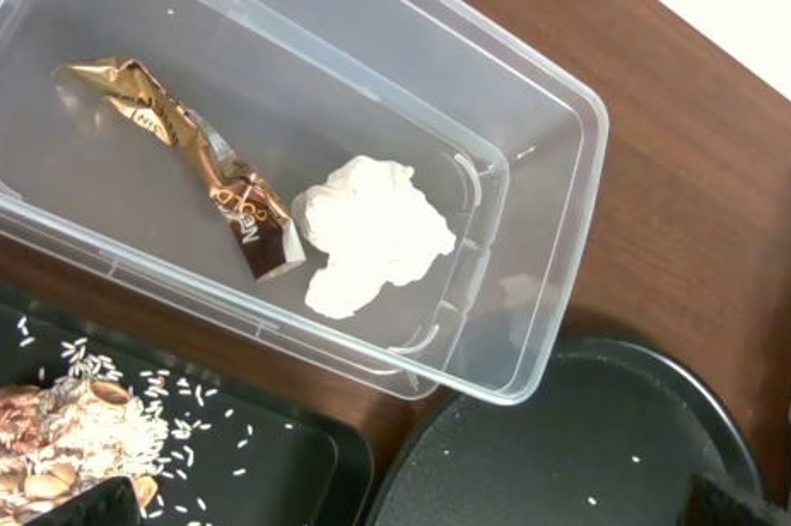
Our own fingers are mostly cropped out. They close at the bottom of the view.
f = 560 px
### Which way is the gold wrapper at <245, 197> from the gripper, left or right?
left

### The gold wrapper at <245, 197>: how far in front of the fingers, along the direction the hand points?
228 millimeters

